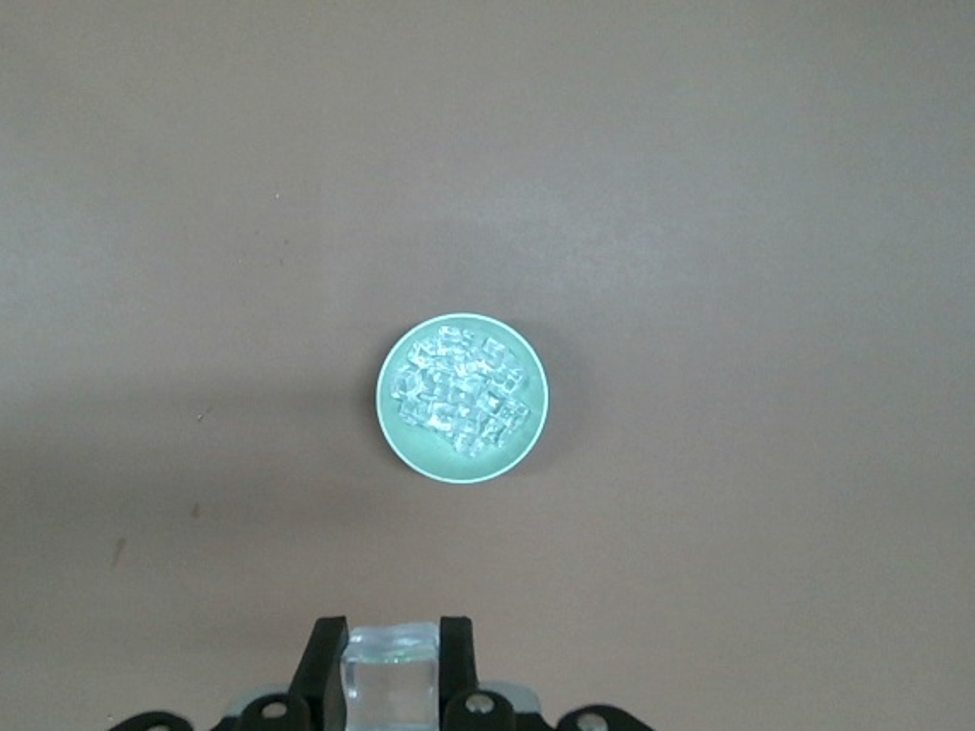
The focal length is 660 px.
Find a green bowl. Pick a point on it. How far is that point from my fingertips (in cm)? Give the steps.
Where the fingertips would meet: pixel (392, 653), depth ~ 16.4 cm
Green bowl: pixel (422, 448), depth ~ 54.9 cm
Forward = object depth - fingertip depth = 54.9 - 16.4 = 38.5 cm
Right of the fingertips ~ 0.0 cm
Down from the fingertips ~ -3.0 cm
Straight-line distance = sqrt(forward**2 + right**2 + down**2) = sqrt(38.5**2 + 0.0**2 + (-3.0)**2) = 38.6 cm
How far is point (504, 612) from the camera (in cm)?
60.1
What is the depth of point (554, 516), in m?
0.58
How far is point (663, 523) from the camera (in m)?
0.58
